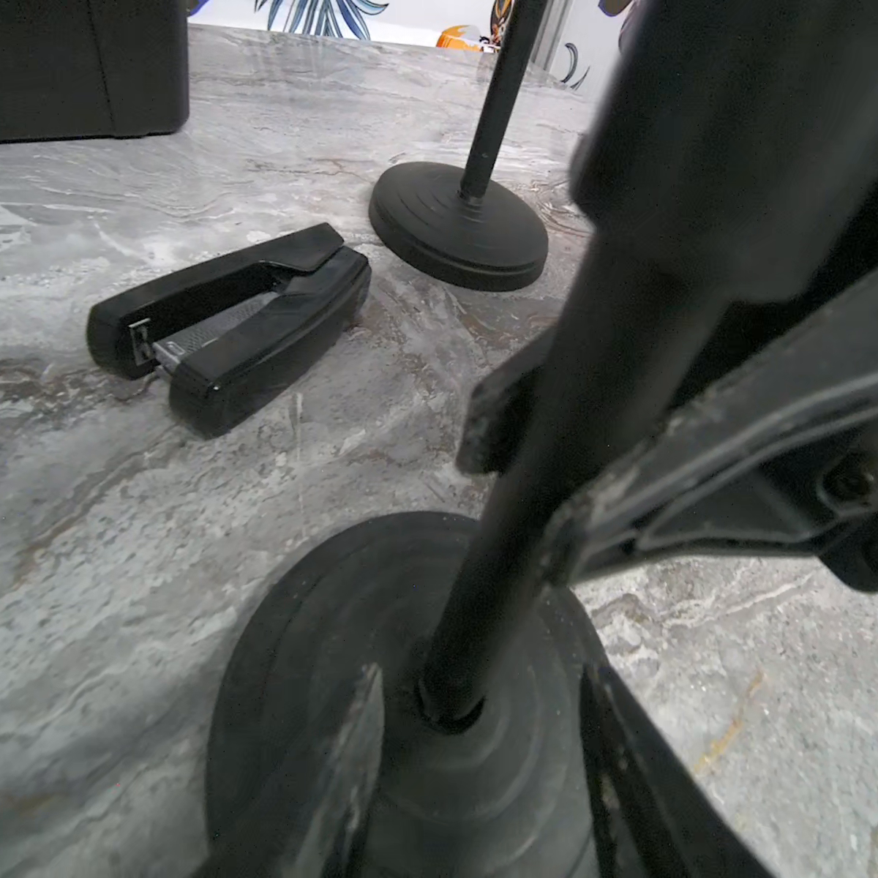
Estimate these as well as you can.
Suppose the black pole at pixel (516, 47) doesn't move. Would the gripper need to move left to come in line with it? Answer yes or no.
No.
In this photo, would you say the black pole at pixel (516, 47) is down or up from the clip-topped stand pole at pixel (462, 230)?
Up.
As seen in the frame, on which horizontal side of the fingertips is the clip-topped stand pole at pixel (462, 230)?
Left.
